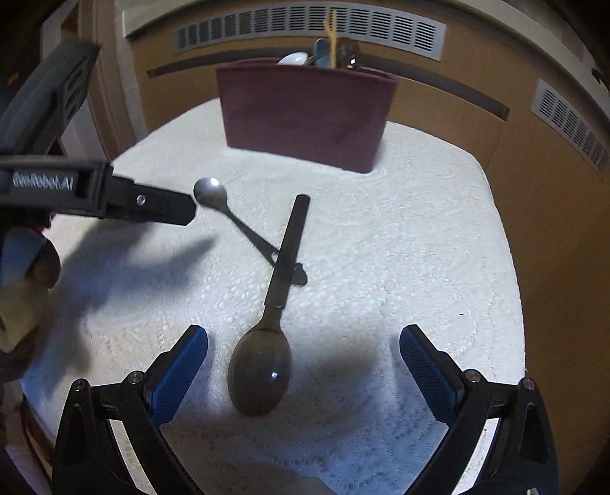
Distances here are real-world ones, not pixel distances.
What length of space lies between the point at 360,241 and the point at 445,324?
0.085 meters

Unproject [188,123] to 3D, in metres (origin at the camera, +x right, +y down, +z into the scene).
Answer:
(-0.196, -0.230, 0.317)

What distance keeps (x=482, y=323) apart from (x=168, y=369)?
0.617ft

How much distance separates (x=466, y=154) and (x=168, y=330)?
18.56 inches

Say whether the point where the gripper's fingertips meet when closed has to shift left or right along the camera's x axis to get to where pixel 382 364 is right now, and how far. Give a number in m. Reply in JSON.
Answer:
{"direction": "right", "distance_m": 0.042}

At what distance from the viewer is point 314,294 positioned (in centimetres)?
14.1

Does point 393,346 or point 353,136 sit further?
point 353,136

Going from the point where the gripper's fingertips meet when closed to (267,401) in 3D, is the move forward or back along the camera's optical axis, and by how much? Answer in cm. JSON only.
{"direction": "back", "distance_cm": 3.6}

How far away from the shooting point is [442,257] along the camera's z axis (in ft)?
0.532

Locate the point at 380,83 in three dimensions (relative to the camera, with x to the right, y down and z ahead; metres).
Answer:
(0.064, -0.146, 0.148)

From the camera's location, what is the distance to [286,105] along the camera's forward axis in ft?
0.627

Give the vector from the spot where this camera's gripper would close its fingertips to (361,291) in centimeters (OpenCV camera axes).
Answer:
(3.5, -1.6, 1.3)

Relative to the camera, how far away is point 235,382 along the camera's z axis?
94 millimetres

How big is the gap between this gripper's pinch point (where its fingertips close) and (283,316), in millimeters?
13

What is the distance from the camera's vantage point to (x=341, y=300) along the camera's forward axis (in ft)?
0.455

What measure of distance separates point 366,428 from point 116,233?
0.241 metres

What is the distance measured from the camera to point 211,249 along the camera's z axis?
6.21 inches

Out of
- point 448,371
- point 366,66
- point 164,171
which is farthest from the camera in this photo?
point 366,66

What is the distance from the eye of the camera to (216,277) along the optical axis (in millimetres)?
144

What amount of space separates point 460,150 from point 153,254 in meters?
0.465

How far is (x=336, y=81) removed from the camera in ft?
0.520

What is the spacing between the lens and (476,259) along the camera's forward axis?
16.3 centimetres

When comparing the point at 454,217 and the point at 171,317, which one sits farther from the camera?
the point at 454,217

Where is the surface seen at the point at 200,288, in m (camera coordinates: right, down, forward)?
(-0.065, 0.019, 0.138)

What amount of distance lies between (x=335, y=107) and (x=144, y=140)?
1.059 ft

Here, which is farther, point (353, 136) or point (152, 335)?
point (353, 136)

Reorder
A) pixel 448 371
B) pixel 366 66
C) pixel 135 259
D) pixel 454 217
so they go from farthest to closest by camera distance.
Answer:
pixel 366 66 → pixel 454 217 → pixel 135 259 → pixel 448 371
